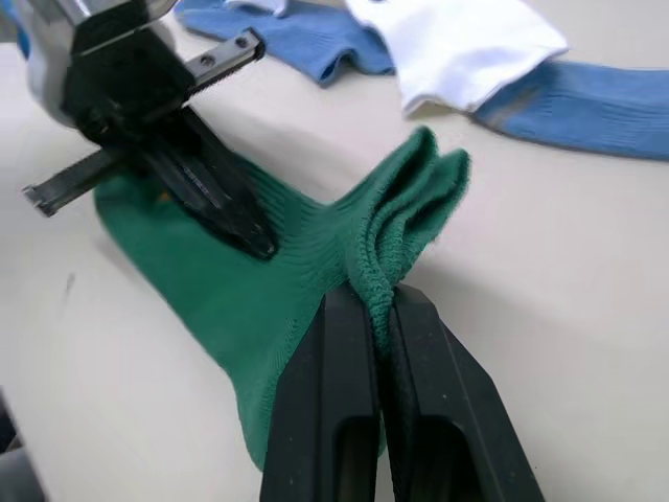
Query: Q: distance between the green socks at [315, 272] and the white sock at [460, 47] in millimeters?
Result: about 168 mm
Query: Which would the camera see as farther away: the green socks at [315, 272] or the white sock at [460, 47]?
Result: the white sock
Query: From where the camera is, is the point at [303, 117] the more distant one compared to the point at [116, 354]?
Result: yes
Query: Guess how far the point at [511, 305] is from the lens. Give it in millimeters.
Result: about 166 mm
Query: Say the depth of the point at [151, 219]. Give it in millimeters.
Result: about 196 mm
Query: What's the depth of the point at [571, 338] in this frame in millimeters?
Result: about 155 mm
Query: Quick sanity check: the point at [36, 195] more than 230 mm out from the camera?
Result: no
